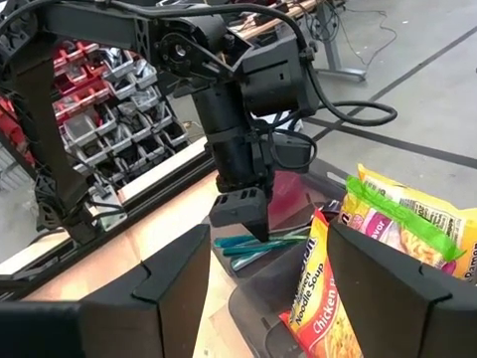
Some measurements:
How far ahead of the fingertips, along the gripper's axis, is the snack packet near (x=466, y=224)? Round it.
0.12 m
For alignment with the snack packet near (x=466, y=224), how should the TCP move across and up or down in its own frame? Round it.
0.16 m right, 0.06 m down
